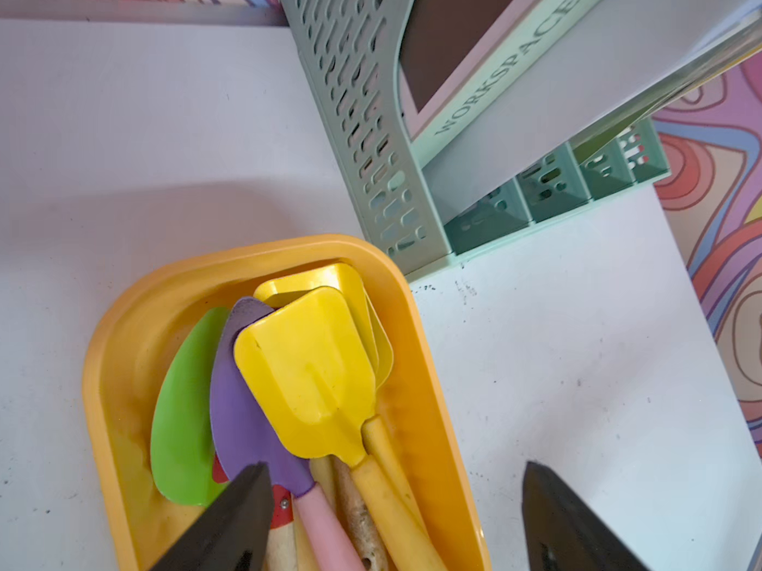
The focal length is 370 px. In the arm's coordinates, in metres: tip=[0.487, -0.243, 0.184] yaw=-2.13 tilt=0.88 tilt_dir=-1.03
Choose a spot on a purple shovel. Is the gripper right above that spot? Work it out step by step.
Purple shovel: at (243, 411)
Going straight down, the gripper lands at: (285, 438)
Gap right in the picture ≈ -0.023 m
Gap up in the picture ≈ 0.014 m
Picture right, in the arm's axes = (cos(yaw), sin(yaw)) = (cos(-2.13), sin(-2.13)) = (-0.531, -0.848)
Picture up, in the arm's axes = (-sin(yaw), cos(yaw)) = (0.848, -0.531)
Move = gap right × picture right + gap up × picture up = -0.023 × (-0.531, -0.848) + 0.014 × (0.848, -0.531) = (0.024, 0.012) m
Goal = tip + move = (0.487, -0.243) + (0.024, 0.012) = (0.511, -0.231) m
Distance to move = √(0.024² + 0.012²) = 0.027 m
Lined up (within 0.02 m)? 0.027 ≥ 0.02, so no
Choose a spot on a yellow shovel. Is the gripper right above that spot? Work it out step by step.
Yellow shovel: at (308, 372)
Going straight down, the gripper lands at: (285, 438)
Gap right in the picture ≈ 0.013 m
Gap up in the picture ≈ 0.034 m
Picture right, in the arm's axes = (cos(yaw), sin(yaw)) = (cos(-2.13), sin(-2.13)) = (-0.531, -0.848)
Picture up, in the arm's axes = (-sin(yaw), cos(yaw)) = (0.848, -0.531)
Move = gap right × picture right + gap up × picture up = 0.013 × (-0.531, -0.848) + 0.034 × (0.848, -0.531) = (0.022, -0.029) m
Goal = tip + move = (0.487, -0.243) + (0.022, -0.029) = (0.509, -0.272) m
Distance to move = √(0.022² + (-0.029)²) = 0.036 m
Lined up (within 0.02 m)? 0.036 ≥ 0.02, so no
